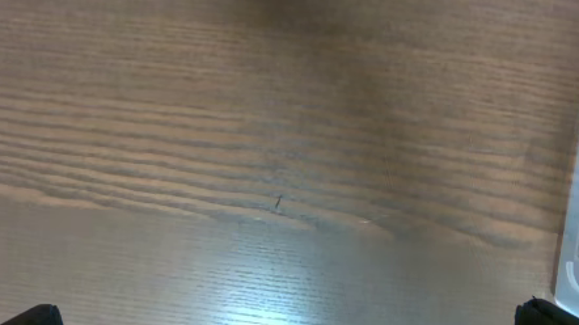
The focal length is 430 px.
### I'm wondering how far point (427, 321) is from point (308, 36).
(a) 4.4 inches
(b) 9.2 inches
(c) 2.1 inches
(b) 9.2 inches

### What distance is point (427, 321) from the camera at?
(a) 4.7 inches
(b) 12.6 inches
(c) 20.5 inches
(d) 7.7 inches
(b) 12.6 inches

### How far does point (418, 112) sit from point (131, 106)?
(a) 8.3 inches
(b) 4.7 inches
(a) 8.3 inches

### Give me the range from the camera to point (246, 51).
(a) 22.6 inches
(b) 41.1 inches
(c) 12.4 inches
(c) 12.4 inches

